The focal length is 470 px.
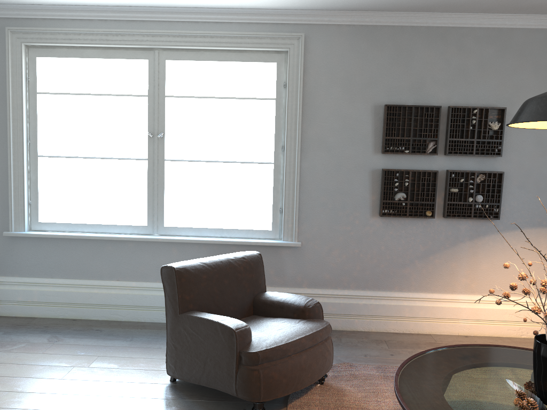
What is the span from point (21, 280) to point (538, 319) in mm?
4613

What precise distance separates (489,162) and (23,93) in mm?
4091

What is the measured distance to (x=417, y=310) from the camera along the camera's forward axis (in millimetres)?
4163

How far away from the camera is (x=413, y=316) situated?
164 inches

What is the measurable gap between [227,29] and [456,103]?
2.06 m

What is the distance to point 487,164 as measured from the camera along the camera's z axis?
407 cm

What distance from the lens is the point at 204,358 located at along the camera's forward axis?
9.24 feet

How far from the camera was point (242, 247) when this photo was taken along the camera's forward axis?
422cm

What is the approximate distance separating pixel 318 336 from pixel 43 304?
8.96 ft

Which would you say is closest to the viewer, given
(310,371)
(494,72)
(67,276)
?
(310,371)

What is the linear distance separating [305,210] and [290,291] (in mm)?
737

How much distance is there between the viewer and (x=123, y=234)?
4.30m

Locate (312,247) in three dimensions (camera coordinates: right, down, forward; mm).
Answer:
(343, 403, 4194)

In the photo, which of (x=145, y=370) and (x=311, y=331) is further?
(x=145, y=370)

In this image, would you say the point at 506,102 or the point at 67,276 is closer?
the point at 506,102

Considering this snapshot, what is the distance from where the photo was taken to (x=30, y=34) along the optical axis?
4.10 meters

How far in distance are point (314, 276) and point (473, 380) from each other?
2.08m

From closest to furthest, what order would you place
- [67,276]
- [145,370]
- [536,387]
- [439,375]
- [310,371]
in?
[536,387]
[439,375]
[310,371]
[145,370]
[67,276]

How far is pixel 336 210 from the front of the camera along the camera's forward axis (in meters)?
4.15

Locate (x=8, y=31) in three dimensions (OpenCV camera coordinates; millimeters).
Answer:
(-2289, -1469, 4088)

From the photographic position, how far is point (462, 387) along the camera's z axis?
2148 mm

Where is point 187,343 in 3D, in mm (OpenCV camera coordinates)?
(-534, 877, 2932)

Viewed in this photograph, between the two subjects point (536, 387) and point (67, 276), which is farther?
point (67, 276)
